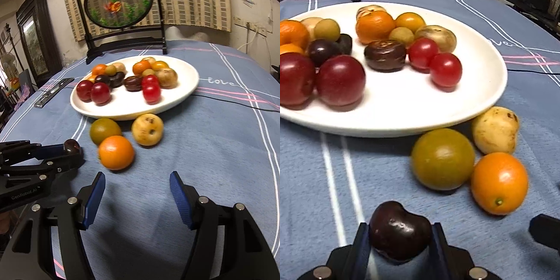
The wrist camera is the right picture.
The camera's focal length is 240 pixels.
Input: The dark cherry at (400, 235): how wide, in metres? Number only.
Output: 0.03
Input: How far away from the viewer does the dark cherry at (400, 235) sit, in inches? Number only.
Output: 4
